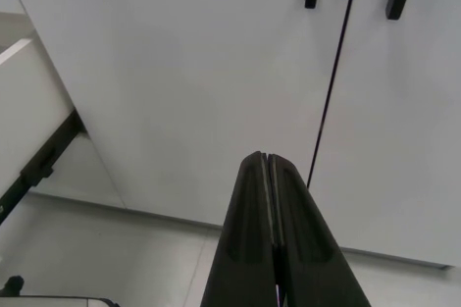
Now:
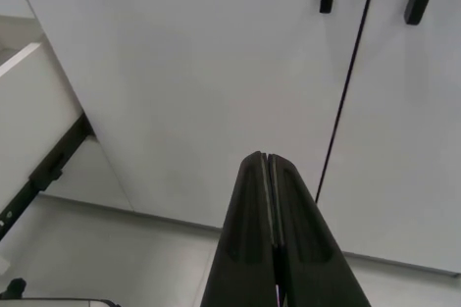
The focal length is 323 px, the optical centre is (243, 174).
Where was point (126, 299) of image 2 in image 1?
[119, 297]
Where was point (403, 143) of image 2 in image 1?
[388, 137]
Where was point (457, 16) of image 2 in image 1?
[436, 13]
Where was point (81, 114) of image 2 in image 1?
[73, 111]
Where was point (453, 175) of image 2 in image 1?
[437, 168]
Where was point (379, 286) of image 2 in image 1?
[368, 280]
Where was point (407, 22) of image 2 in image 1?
[388, 17]
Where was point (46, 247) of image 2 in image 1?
[38, 245]
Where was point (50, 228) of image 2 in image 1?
[42, 226]
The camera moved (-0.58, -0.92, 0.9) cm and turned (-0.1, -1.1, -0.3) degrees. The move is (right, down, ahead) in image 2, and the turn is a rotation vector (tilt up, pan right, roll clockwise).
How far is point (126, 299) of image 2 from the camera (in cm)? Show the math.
Same point in image 1: (119, 297)
Lens distortion: small
With the camera's turn undone = (119, 297) rotated by (0.1, 1.1, 0.3) degrees = (126, 295)
Disparity in y = 295 − 299 = -4 px, too small to triangulate
Depth ≈ 71.7 cm
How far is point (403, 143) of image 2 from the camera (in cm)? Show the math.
Same point in image 1: (388, 137)
Lens distortion: small
With the camera's turn undone = (388, 137) rotated by (0.1, 1.1, 0.3) degrees = (396, 137)
Disparity in x = 396 − 403 = -7 px, too small to triangulate
Depth ≈ 44.4 cm
